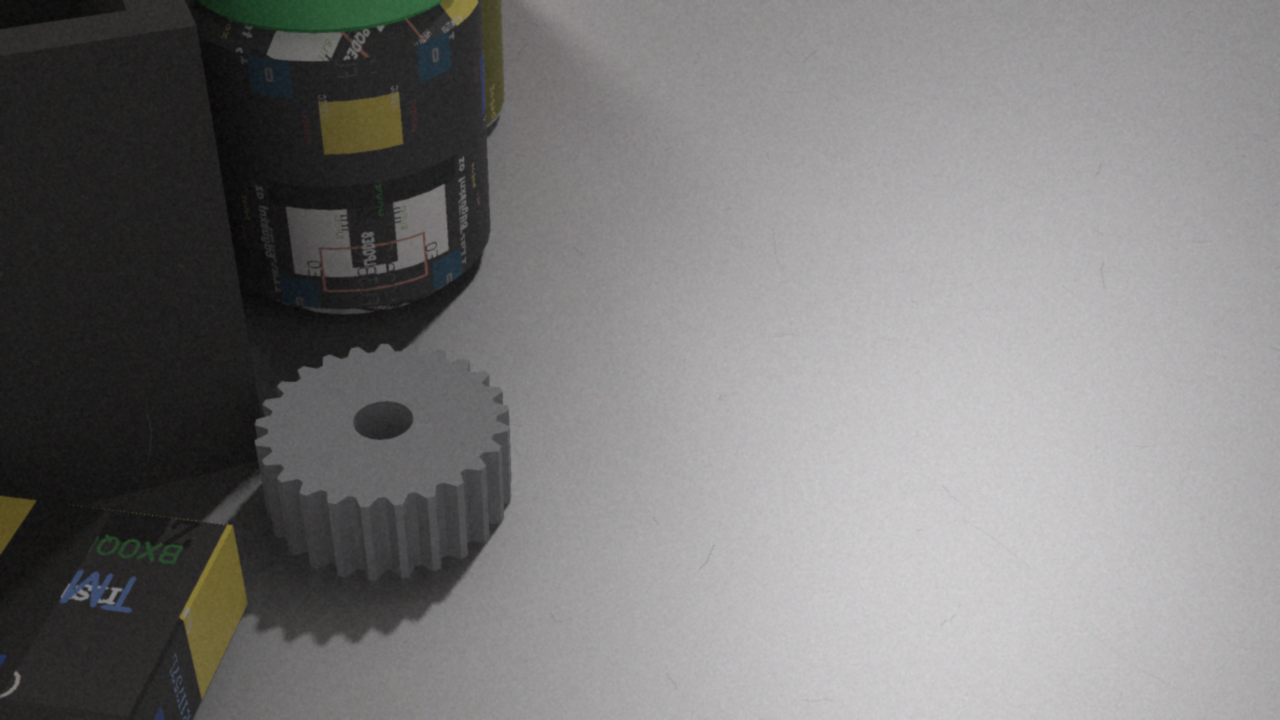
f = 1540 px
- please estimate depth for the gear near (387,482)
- 353 millimetres
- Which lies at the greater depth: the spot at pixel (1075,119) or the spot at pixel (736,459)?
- The spot at pixel (1075,119)
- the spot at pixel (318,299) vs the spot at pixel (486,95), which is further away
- The spot at pixel (486,95)
